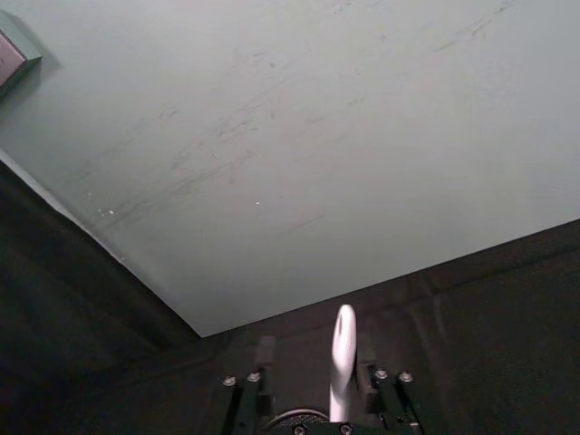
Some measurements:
Where along the depth axis is pixel 200,27, counting from the camera, in metres?
Answer: 0.572 m.
Say the depth of pixel 132,220. [metres]
Answer: 0.824 m.
Work out how far pixel 364,93 is from the camera's viewpoint. [metres]
Answer: 0.598 m.
Pixel 250,289 or pixel 274,169, farther from camera?
Answer: Pixel 250,289.
